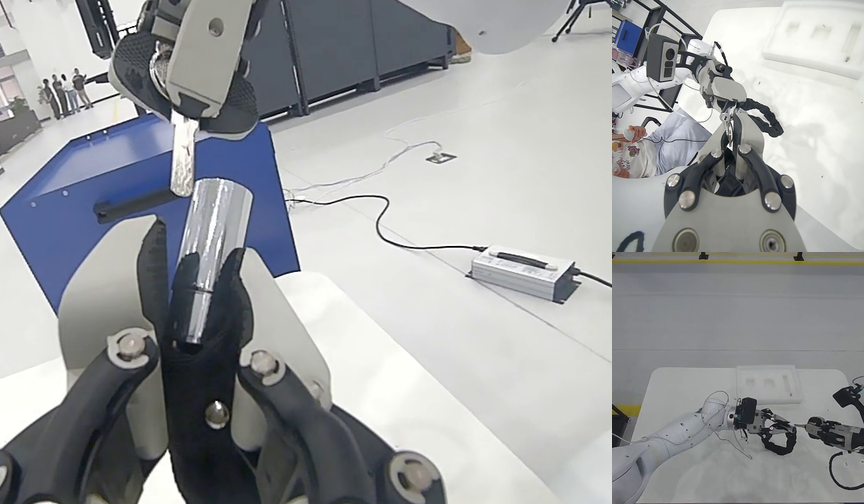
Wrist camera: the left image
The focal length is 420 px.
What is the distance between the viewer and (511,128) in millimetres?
2799

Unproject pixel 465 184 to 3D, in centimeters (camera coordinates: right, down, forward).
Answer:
(76.2, -33.2, 225.8)

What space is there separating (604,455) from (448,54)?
4.685 m

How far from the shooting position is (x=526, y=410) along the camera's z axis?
1.097 metres

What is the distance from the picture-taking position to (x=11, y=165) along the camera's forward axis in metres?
5.617

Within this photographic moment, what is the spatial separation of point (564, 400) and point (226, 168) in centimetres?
100.1

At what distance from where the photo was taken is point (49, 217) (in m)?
0.531

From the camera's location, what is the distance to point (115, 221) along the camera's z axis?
571 millimetres

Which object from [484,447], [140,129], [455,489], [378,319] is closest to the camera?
[455,489]

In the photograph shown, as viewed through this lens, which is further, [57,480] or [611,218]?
[611,218]

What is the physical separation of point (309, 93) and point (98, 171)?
3876 mm

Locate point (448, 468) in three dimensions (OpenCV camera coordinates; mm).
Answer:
(107, 164, 338)

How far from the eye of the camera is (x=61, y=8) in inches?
228.58

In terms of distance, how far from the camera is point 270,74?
400.4 centimetres

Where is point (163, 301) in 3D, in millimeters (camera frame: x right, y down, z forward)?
(-39, 14, 110)

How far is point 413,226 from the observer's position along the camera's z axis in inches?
78.43

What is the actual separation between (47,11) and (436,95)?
5950 millimetres

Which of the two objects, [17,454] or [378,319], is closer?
[17,454]

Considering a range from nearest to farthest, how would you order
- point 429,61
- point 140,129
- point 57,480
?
point 57,480 < point 140,129 < point 429,61

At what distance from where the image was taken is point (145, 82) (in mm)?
147

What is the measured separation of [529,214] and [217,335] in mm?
2020

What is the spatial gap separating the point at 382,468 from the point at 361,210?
86.12 inches

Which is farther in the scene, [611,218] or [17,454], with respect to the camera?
[611,218]
